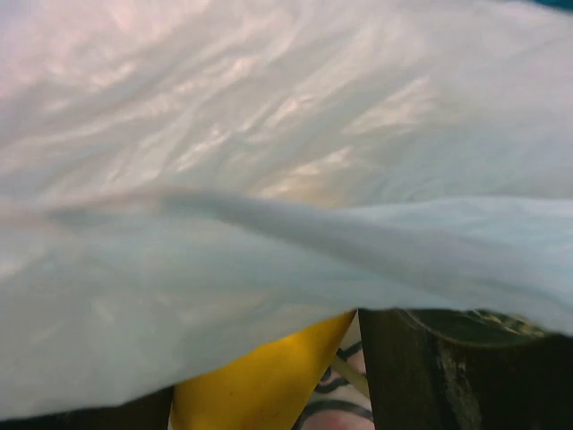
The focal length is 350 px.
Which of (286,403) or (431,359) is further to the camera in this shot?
(286,403)

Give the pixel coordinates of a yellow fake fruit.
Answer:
(260, 381)

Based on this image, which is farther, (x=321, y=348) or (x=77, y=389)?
(x=321, y=348)

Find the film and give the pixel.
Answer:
(269, 179)

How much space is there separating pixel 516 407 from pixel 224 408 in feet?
0.27

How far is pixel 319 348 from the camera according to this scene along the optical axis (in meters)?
0.11

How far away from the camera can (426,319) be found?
0.260ft

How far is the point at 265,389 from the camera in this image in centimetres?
10.5

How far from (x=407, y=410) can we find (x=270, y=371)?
0.04 m

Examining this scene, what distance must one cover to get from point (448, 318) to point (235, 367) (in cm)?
6.4

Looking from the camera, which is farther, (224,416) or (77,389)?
(224,416)

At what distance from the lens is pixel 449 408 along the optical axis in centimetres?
6.5

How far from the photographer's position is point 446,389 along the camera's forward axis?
0.06m

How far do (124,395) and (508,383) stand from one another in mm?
80

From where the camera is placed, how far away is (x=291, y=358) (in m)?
0.11

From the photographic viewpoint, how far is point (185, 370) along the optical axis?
0.11 metres

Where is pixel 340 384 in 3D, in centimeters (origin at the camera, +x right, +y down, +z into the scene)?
(2.5, 8.0, 16.8)

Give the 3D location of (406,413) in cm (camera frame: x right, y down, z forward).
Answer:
(2.8, 4.7, 8.3)

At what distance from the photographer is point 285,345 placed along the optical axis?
0.11 m
